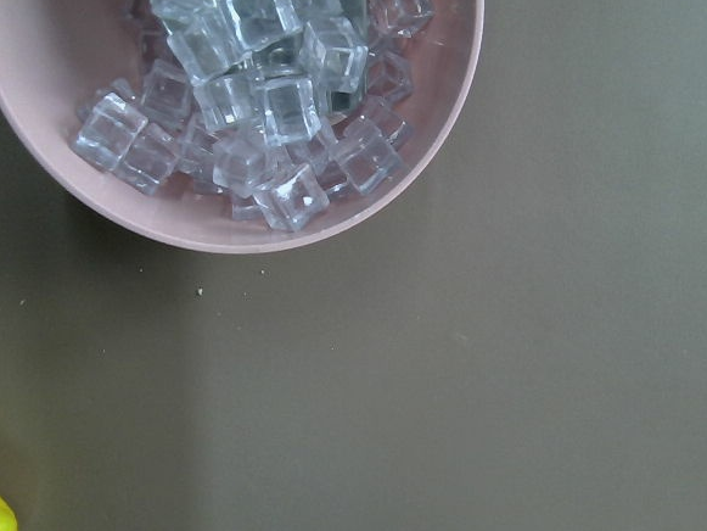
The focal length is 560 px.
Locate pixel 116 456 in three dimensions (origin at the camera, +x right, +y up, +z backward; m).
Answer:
(-0.140, -0.112, -0.331)

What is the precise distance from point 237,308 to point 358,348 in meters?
0.07

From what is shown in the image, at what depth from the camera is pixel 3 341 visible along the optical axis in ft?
1.04

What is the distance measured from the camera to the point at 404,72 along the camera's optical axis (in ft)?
0.93

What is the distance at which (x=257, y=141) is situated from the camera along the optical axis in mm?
244

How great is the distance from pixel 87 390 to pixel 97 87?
6.71 inches

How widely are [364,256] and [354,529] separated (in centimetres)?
17.0

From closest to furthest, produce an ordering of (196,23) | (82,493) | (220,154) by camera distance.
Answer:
(196,23)
(220,154)
(82,493)

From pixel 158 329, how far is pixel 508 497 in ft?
0.78

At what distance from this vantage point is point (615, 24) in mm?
332

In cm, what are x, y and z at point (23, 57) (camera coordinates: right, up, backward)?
(-13.7, 8.6, -23.1)

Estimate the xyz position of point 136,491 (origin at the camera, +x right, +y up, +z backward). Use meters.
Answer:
(-0.129, -0.134, -0.335)

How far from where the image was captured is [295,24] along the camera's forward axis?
0.743 feet

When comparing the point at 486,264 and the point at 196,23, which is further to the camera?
the point at 486,264

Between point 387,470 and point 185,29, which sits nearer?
point 185,29

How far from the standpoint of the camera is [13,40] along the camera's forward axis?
0.745ft

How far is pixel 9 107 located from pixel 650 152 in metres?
0.34

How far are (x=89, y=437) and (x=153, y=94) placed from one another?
0.20 metres

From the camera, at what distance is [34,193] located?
1.023ft

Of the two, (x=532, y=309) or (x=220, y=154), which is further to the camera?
(x=532, y=309)

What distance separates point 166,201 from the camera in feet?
0.87

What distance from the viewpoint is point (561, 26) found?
329 millimetres

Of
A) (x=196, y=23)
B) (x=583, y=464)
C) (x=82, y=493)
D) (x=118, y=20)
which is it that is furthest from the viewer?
(x=583, y=464)
